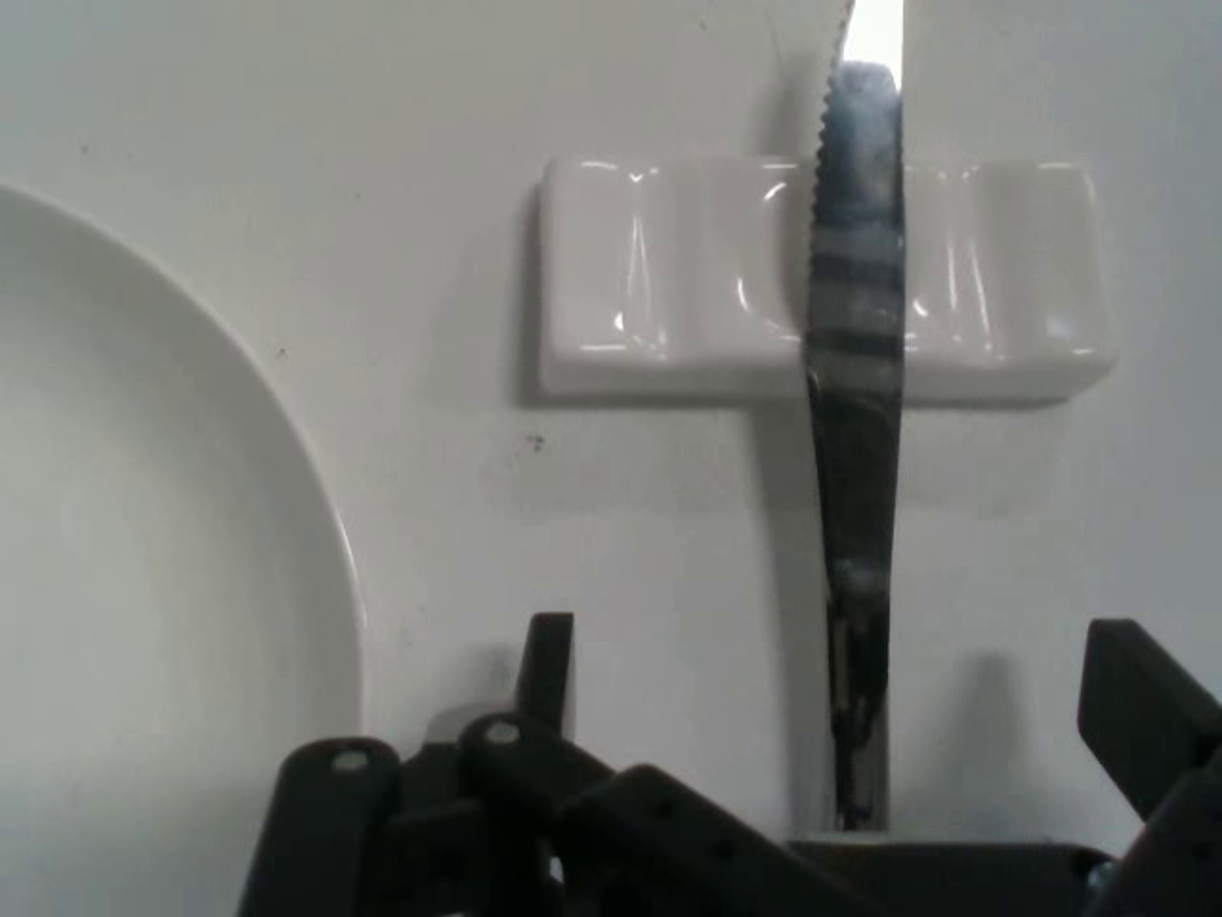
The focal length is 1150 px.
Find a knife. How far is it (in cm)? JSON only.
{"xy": [854, 291], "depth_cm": 20.2}
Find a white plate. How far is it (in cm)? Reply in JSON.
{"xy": [180, 635], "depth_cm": 20.8}
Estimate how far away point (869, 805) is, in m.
0.204
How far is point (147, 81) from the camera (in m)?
0.227
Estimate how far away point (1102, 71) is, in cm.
23.6
